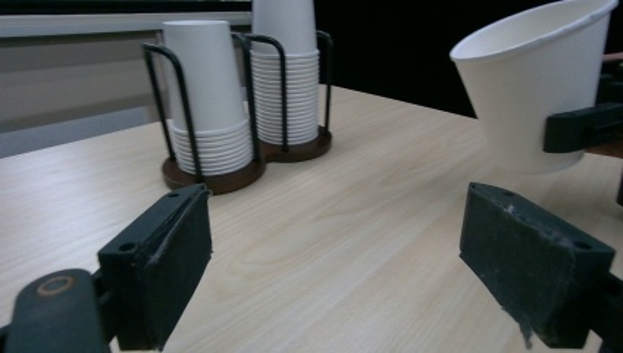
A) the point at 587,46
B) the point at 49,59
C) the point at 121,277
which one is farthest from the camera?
the point at 49,59

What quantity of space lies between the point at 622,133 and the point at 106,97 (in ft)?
4.876

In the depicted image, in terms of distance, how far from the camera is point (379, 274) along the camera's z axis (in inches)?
8.32

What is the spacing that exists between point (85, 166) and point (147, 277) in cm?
36.5

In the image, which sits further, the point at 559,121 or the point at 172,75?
the point at 172,75

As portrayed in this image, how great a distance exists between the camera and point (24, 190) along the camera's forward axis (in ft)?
0.996

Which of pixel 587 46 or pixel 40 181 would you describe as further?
pixel 40 181

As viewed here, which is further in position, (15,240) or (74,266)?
(15,240)

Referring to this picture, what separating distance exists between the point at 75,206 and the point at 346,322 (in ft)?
0.841

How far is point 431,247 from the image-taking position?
0.233m

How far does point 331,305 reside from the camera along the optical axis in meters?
0.189

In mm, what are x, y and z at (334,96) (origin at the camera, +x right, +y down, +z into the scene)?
(46, -151, 602)

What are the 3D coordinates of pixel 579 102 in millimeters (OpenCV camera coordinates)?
(160, -44, 188)

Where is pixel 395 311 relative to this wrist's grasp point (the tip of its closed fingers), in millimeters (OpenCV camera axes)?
(40, 73, 74)

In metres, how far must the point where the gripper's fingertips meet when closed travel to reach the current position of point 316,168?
0.232

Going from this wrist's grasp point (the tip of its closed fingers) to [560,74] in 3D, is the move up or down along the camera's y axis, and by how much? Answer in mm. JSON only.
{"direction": "up", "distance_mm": 64}

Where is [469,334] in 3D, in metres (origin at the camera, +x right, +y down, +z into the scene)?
(0.087, 0.087, 0.172)

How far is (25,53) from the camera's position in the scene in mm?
1050

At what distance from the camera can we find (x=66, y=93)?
45.53 inches

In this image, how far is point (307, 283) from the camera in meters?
0.204

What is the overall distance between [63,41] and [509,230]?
145.9 centimetres

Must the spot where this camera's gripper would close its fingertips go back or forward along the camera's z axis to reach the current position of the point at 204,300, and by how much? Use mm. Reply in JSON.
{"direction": "forward", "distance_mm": 80}

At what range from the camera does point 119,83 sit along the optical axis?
1268 millimetres

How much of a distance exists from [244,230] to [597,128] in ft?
0.787

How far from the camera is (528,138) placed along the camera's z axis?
20.1cm

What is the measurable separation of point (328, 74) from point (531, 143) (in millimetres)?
220

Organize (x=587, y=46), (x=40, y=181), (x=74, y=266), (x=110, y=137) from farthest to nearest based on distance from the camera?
1. (x=110, y=137)
2. (x=40, y=181)
3. (x=74, y=266)
4. (x=587, y=46)
